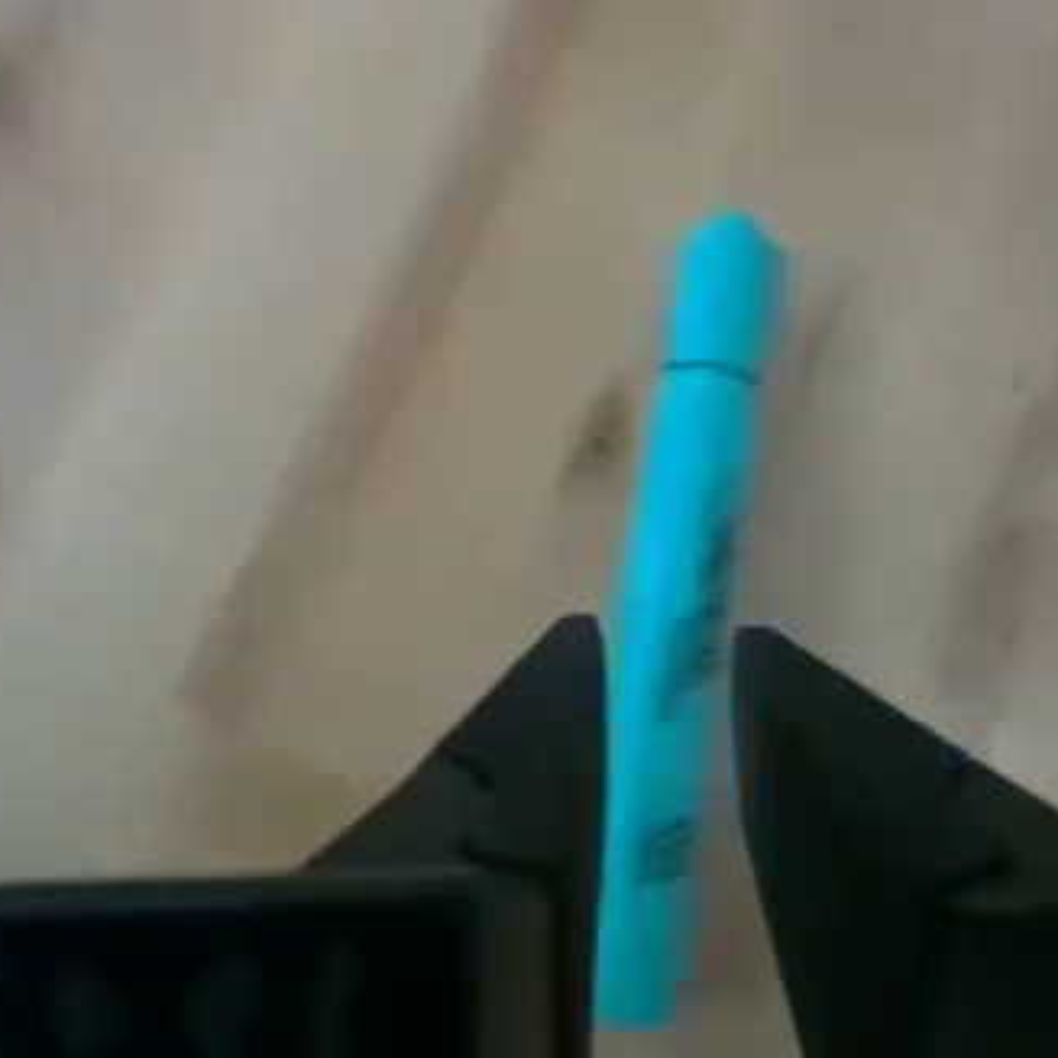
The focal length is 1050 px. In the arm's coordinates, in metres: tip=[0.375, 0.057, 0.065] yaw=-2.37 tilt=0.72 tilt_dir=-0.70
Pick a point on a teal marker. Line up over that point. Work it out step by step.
Teal marker: at (671, 642)
Where the gripper would land: (680, 719)
Offset right in the image ~ -0.001 m
Offset up in the image ~ 0.011 m
Image right, in the arm's axes = (cos(yaw), sin(yaw)) = (cos(-2.37), sin(-2.37)) = (-0.717, -0.697)
Image up, in the arm's axes = (-sin(yaw), cos(yaw)) = (0.697, -0.717)
Move = offset right * image right + offset up * image up = -0.001 * (-0.717, -0.697) + 0.011 * (0.697, -0.717) = (0.008, -0.007) m
New position = tip + move = (0.375, 0.057) + (0.008, -0.007) = (0.383, 0.050) m
Distance to move = sqrt(0.008**2 + (-0.007)**2) = 0.011 m
Lined up before moving (within 0.02 m)? 0.011 < 0.02, so yes
